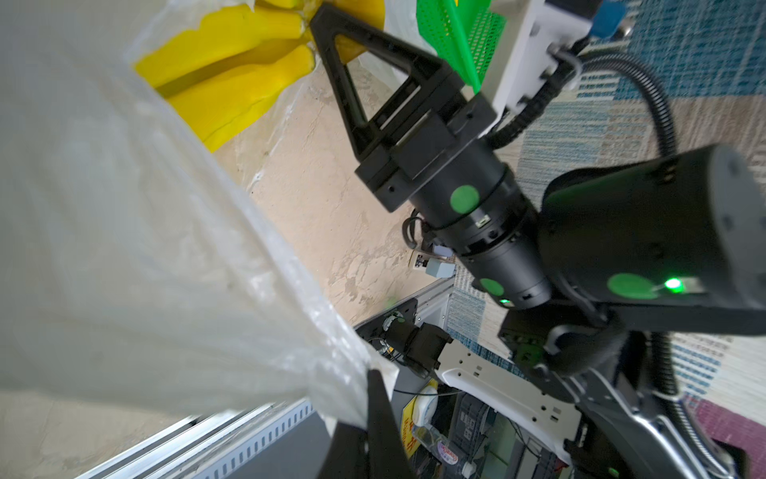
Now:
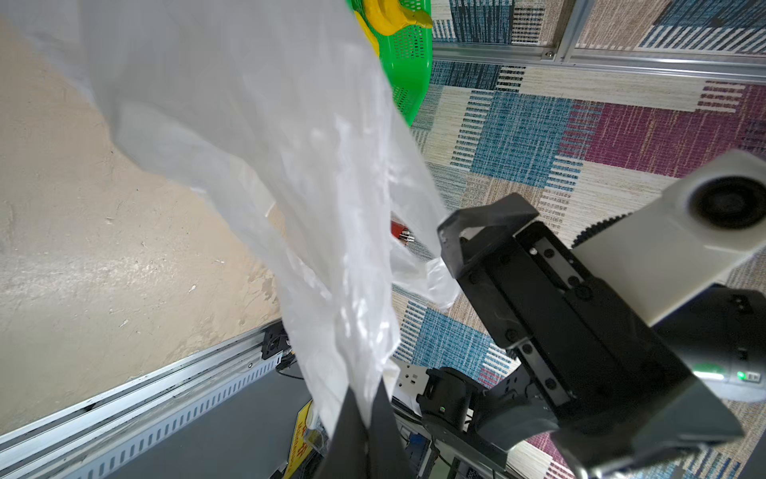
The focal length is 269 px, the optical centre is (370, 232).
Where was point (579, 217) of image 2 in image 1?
out of view
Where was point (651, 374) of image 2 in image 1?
moved
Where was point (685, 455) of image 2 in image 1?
moved
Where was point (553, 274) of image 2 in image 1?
moved
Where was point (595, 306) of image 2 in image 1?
moved
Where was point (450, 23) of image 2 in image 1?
out of view
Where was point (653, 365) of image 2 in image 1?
moved
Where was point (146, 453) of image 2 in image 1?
[254, 459]
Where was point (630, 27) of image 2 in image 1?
out of view
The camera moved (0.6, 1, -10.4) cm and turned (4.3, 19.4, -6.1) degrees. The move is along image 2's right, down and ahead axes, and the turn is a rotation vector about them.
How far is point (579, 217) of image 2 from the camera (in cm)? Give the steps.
Match in image 1: out of view, so can't triangulate
Depth ≈ 66.0 cm
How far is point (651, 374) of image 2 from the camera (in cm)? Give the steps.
Match in image 1: it moved, so can't triangulate
Depth ≈ 12.6 cm
